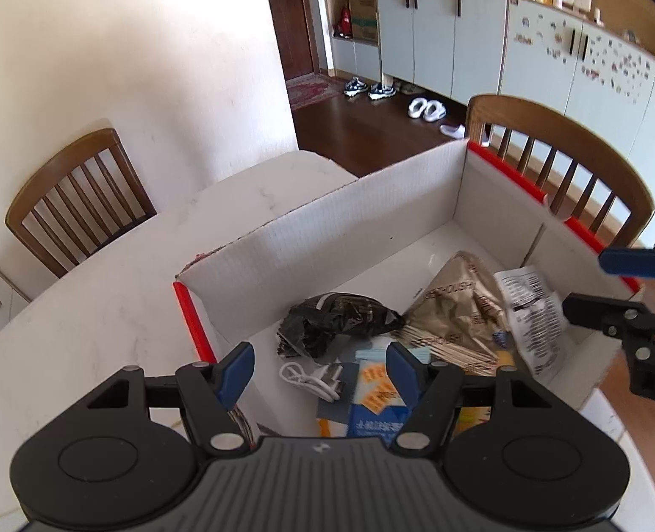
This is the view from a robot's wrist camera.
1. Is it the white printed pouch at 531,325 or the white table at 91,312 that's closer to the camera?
the white printed pouch
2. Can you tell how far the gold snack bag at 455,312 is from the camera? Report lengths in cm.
19.3 cm
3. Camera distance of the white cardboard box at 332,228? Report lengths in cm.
24.4 cm
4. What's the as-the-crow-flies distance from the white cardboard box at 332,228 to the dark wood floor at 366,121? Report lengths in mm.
1997 mm
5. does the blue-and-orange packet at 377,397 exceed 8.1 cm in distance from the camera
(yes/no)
yes
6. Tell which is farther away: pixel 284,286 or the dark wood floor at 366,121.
the dark wood floor at 366,121
